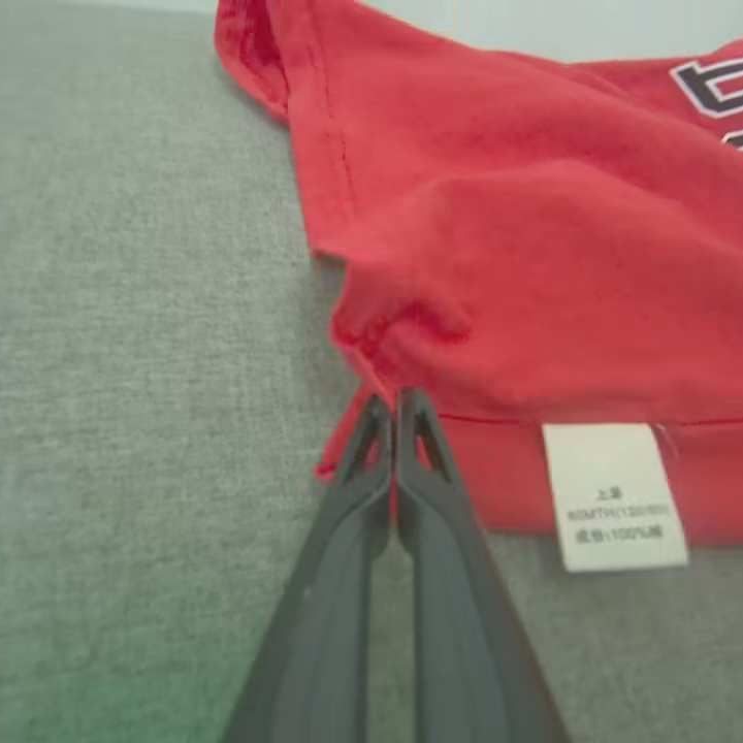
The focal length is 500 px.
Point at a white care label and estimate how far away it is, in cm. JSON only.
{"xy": [618, 519], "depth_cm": 10.6}
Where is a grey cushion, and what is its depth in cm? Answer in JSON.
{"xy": [40, 383], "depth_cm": 10.4}
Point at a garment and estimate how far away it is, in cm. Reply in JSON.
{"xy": [705, 246], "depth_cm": 14.0}
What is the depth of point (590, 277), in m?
0.14
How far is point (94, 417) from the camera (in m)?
0.10
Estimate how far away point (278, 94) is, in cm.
18.3
